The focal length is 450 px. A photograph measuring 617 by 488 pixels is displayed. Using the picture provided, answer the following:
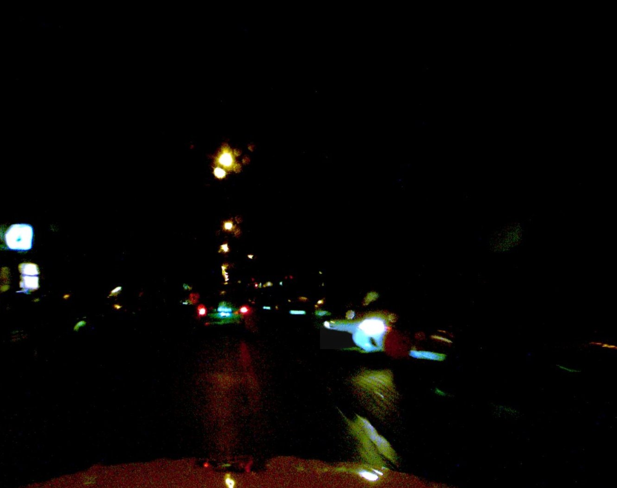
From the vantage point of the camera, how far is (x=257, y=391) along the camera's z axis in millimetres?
6689

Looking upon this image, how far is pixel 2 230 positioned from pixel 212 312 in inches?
325

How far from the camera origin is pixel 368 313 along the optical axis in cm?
988

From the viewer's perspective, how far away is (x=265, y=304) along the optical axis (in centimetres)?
2292

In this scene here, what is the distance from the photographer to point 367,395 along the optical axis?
6.67 meters

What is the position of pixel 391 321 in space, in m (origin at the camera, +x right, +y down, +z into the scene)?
(1.38, 1.28, 7.82)

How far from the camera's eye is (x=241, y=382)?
7.40 metres

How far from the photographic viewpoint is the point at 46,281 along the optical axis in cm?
1812

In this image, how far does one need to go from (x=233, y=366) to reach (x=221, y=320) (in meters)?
7.70

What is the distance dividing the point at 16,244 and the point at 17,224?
1491 mm

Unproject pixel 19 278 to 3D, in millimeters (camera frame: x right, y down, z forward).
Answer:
(-11107, 1255, 15671)

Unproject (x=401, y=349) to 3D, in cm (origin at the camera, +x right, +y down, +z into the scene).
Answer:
(147, 168, 746)

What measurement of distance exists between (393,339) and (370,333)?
187 cm

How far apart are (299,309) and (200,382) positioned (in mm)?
8288

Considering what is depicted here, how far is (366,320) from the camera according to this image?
961 cm

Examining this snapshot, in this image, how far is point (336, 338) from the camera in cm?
989

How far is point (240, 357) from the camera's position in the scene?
1026 centimetres
